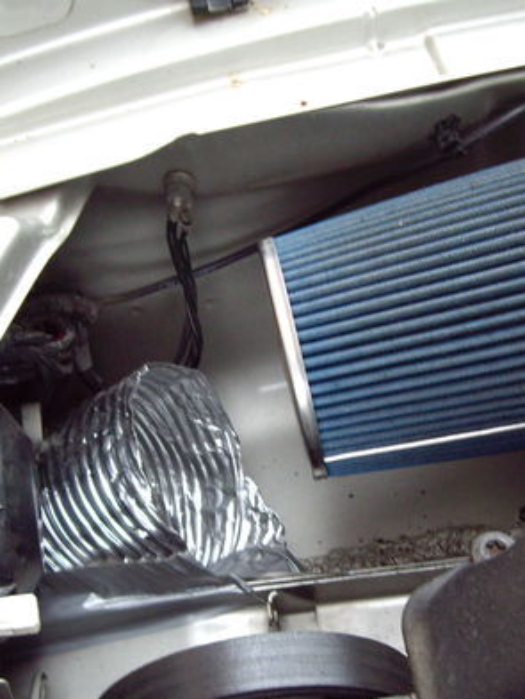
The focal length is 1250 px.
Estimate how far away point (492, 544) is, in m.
0.58
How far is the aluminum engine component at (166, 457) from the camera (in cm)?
62.5
